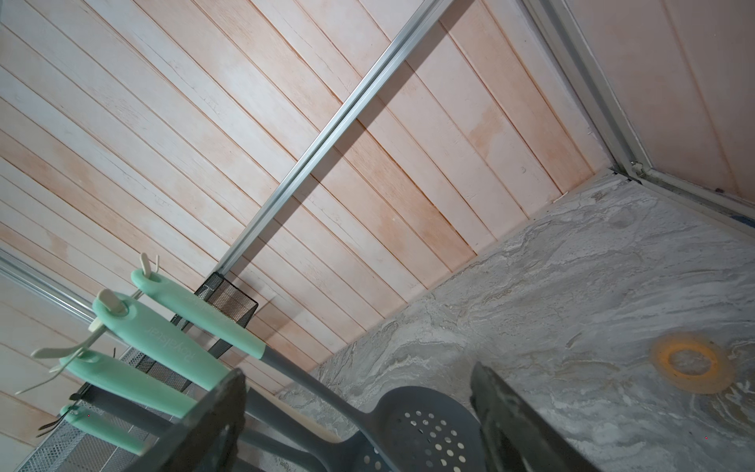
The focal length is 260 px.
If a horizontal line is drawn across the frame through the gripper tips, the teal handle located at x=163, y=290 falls above it.
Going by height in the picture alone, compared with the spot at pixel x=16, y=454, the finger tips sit higher.
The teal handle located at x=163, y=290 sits 17.0cm from the gripper's fingertips.
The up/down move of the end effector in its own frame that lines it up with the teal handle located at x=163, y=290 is 3.1cm down.
